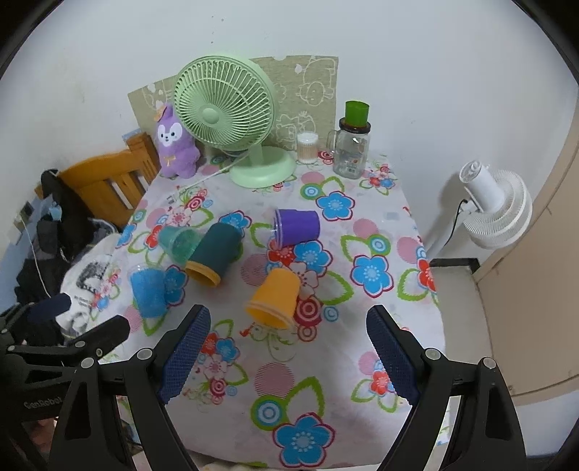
From where this photo was taken, how far away is point column 397, row 77 in cm?

About 39.7 cm from the camera.

camera to point column 396, row 190 distance pls
Use cm.

Depth: 49.4 cm.

Determine whether point column 224, row 205 is positioned at a distance of less than 20 cm from the camera. (yes/no)

No.

I need to know which of point column 203, row 380 and point column 454, row 193 is farther from the camera.

It's point column 454, row 193.

What's the camera depth reading for point column 276, row 126 in cm?

55.5 cm, roughly.

how far away is point column 346, row 382 from the camera in this shot
Use cm.

The camera is 27.2 cm from point column 346, row 382.

how far is it point column 454, row 193 to point column 397, row 77
Use cm.

Looks like 52.0 cm.

